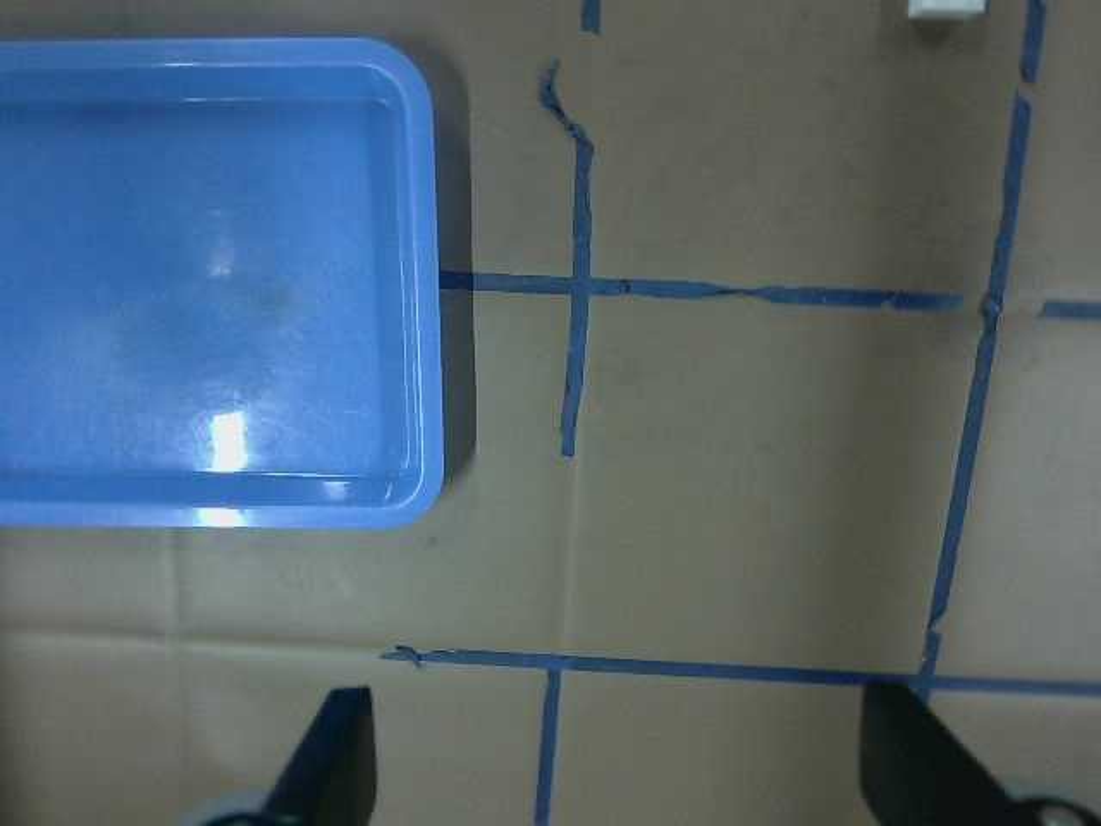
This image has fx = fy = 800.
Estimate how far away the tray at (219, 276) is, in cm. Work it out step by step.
Real size ≈ 26.5 cm
Edges: (221, 40), (221, 525)
Apparent size = 525 - 40 = 485 px
Depth = focal length × real size / apparent size = 800 × 26.5 / 485 = 43.7 cm
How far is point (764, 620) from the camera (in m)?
0.506
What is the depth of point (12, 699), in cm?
53.3
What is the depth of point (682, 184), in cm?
44.7
